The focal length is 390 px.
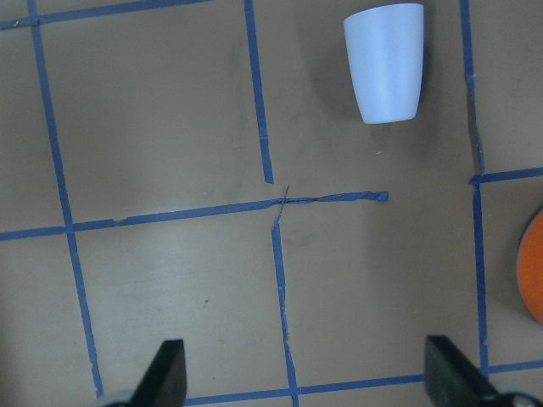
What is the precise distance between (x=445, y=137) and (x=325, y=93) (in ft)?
0.477

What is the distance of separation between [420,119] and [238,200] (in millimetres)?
225

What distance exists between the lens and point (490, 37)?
43.0cm

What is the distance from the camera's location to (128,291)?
1.559 ft

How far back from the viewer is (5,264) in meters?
0.473

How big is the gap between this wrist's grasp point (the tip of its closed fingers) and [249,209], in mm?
306

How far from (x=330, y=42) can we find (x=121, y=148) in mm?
264

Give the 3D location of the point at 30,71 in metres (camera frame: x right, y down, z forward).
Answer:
(-0.274, -0.151, 0.443)

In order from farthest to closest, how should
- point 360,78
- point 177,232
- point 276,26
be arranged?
point 177,232 > point 276,26 > point 360,78

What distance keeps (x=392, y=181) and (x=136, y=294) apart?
332mm

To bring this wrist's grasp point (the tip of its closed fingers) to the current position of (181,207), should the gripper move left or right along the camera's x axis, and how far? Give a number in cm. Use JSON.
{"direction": "left", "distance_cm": 11.9}

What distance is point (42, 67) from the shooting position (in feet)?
1.450

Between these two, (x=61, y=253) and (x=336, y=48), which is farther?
(x=61, y=253)

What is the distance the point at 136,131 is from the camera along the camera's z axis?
450mm

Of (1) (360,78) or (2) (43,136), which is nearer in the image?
(1) (360,78)

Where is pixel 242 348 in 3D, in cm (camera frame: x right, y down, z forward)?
(-3.7, 17.6, 48.3)

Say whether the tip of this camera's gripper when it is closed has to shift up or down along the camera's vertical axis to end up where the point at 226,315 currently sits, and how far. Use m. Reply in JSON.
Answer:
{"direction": "down", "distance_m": 0.077}

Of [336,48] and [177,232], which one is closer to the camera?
[336,48]

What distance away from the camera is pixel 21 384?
0.494 metres

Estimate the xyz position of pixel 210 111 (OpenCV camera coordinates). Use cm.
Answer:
(-7.0, -10.6, 44.5)

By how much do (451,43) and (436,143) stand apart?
0.110 m

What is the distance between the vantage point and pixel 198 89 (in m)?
0.442

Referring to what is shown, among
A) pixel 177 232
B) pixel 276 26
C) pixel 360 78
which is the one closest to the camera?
pixel 360 78

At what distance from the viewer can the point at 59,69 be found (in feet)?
1.450

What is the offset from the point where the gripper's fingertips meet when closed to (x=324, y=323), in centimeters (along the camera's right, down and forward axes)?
(5.0, 8.6, 31.6)

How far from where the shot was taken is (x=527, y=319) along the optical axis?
0.472m

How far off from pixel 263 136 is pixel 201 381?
310 mm
